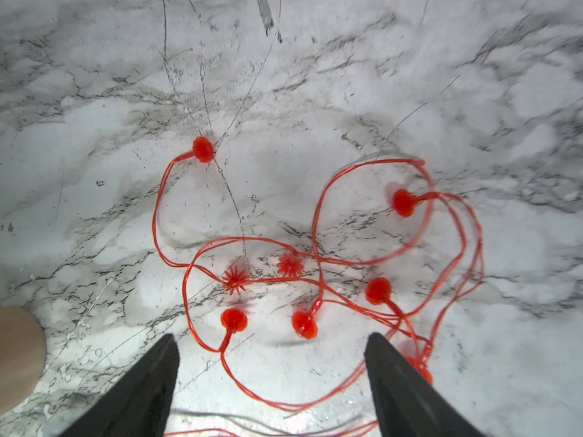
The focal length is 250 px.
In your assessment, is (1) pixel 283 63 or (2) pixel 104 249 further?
(1) pixel 283 63

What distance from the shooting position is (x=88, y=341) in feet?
0.602

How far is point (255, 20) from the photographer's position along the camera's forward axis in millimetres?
224

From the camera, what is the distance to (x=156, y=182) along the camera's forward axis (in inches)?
7.97

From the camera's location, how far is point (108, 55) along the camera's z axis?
0.220 m

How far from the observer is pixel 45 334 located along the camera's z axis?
7.21 inches

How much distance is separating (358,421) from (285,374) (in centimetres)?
5.8

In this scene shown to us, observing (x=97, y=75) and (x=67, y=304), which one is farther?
(x=97, y=75)

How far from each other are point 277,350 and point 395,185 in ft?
0.497

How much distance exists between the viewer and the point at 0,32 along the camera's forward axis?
22.5 cm

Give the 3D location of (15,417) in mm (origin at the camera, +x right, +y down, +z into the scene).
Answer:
(-213, 143, 175)

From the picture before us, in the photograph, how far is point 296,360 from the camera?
184mm

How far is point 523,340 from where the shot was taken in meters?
0.187

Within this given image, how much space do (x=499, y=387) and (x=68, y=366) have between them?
0.317 m

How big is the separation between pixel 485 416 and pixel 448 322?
5.8 cm

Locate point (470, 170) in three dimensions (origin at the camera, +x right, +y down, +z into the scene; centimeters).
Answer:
(14.0, -3.5, 20.5)
